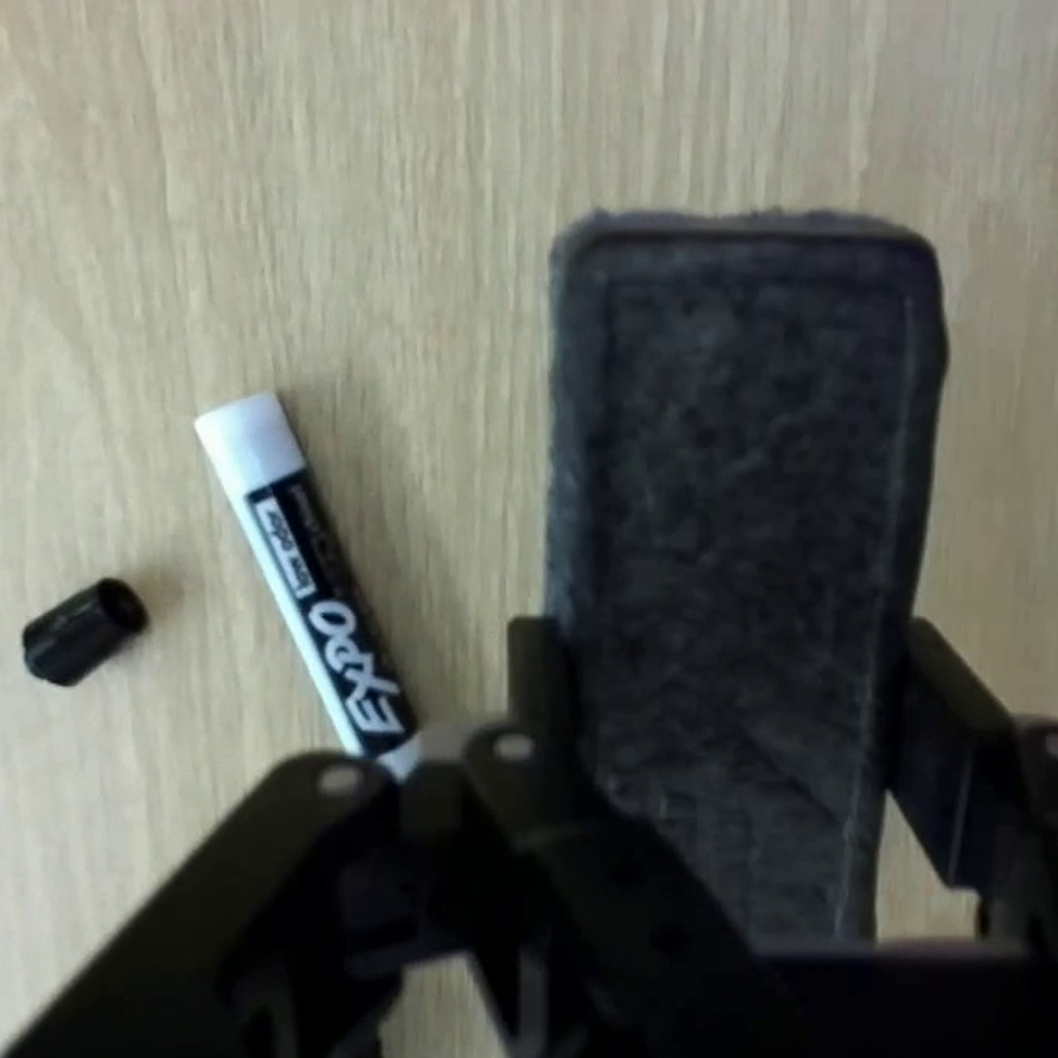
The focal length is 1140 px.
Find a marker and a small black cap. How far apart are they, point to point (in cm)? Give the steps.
Marker: at (245, 430), depth ~ 23.8 cm
Small black cap: at (72, 640), depth ~ 26.1 cm
Difference in the image plane ~ 6.4 cm
Depth difference = 26.1 - 23.8 = 2.3 cm
Distance = sqrt(difference in the image plane**2 + depth difference**2) = sqrt(6.4**2 + 2.3**2) = 6.8 cm
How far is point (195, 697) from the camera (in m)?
0.276
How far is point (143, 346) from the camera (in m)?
0.256
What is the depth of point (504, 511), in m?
0.246
